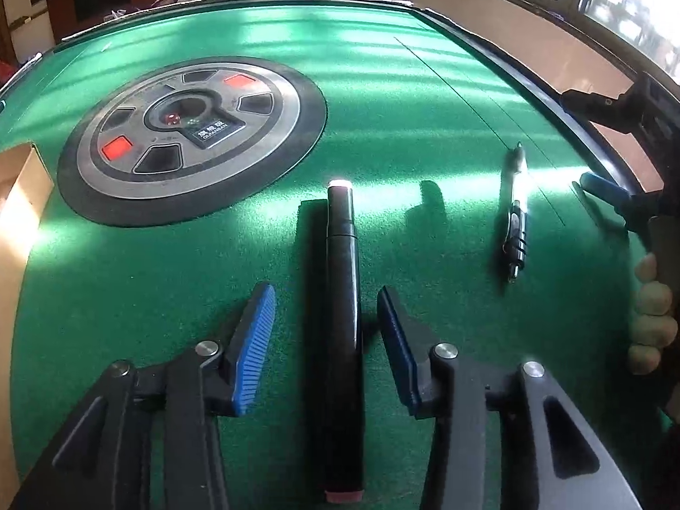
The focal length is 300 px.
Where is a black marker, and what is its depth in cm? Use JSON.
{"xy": [342, 292], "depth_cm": 11.9}
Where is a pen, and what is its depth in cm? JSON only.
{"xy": [516, 213], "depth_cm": 16.3}
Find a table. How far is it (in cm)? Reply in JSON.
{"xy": [379, 70], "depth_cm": 29.2}
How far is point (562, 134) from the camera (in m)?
0.265
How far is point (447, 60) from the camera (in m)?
0.345
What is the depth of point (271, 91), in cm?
24.2
